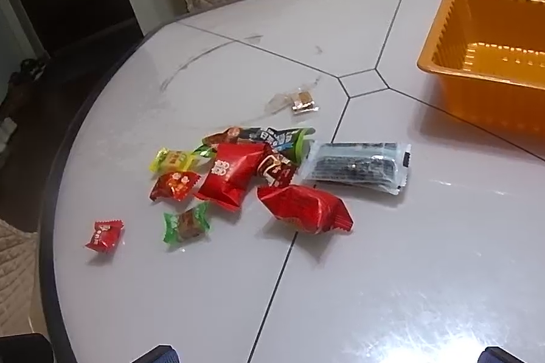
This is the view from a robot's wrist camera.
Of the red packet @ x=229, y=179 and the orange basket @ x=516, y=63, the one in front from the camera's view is the red packet.
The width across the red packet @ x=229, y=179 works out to 3.6 cm.
